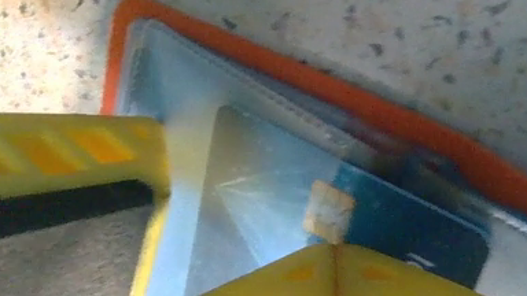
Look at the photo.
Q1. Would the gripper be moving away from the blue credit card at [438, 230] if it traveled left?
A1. yes

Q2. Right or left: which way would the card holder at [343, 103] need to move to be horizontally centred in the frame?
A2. left

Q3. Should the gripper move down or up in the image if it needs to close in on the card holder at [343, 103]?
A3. up

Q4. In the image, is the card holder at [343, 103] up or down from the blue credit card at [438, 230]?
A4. up

